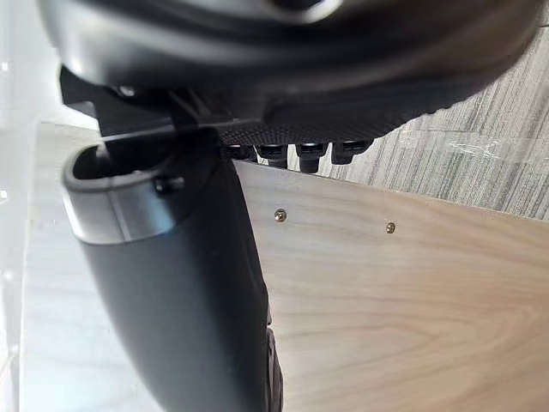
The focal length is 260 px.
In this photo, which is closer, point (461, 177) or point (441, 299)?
point (441, 299)

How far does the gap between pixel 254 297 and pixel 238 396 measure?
0.03 meters

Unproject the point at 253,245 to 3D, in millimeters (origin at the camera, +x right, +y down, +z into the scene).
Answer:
(-9, 12, 88)

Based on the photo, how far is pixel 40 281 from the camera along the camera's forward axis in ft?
0.36

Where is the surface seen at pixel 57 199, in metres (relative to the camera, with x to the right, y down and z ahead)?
(-0.082, -0.004, 0.095)

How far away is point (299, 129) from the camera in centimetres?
6.6

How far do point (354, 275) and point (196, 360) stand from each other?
0.434 ft

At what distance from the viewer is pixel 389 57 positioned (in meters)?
0.04

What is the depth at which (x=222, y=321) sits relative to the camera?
65 mm

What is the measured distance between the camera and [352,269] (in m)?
0.17

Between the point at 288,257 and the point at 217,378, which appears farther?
the point at 288,257

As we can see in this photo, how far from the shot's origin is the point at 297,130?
0.219ft

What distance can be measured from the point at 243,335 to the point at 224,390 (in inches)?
0.59

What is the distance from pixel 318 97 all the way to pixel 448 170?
0.99m

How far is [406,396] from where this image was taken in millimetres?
224

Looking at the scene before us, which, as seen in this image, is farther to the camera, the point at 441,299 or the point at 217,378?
the point at 441,299

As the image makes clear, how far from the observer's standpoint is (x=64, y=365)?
0.418ft

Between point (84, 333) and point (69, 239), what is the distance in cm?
5.7

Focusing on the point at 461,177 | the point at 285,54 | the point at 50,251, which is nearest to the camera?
the point at 285,54

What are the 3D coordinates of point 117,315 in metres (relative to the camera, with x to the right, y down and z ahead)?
(-0.038, 0.025, 0.060)

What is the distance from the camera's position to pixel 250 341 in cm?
7.2

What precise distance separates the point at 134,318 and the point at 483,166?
1.06m

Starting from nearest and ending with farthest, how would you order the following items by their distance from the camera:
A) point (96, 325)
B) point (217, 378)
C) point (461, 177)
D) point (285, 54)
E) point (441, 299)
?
point (285, 54) < point (217, 378) < point (96, 325) < point (441, 299) < point (461, 177)
